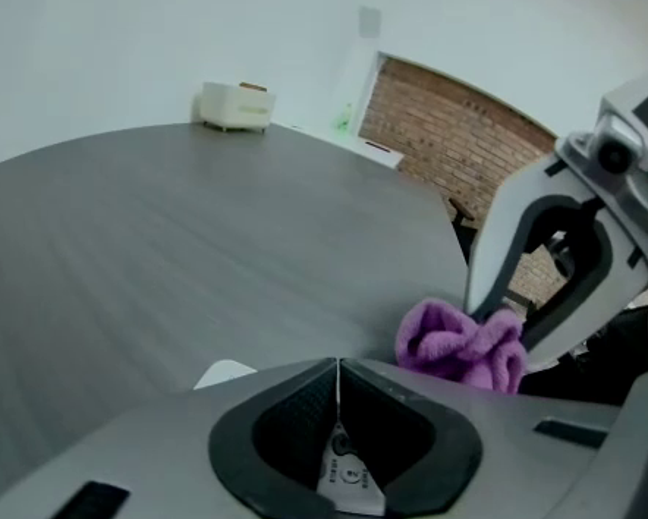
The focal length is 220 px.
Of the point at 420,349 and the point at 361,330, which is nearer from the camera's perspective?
the point at 420,349

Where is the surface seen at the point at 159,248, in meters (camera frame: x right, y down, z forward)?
(-0.138, -0.008, 0.161)

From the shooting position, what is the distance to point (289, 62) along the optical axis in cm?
75.5

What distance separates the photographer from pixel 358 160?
2.272 ft

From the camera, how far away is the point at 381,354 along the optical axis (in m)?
0.147

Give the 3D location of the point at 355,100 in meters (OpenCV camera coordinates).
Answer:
(0.220, -1.141, 1.363)

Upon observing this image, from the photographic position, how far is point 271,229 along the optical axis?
9.06 inches

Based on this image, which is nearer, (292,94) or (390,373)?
(390,373)

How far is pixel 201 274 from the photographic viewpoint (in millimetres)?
156

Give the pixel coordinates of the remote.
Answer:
[227,376]

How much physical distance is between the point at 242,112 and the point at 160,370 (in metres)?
0.653

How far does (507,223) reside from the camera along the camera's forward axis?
0.094 meters

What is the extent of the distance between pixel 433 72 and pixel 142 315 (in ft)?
6.547

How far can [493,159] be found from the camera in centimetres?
127.5

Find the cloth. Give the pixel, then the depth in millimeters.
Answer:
[459,343], 87 millimeters

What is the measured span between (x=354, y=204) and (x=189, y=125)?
547 mm

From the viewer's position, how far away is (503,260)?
0.296ft

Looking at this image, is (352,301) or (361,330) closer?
(361,330)

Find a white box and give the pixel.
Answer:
[236,106]

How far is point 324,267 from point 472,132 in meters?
1.764
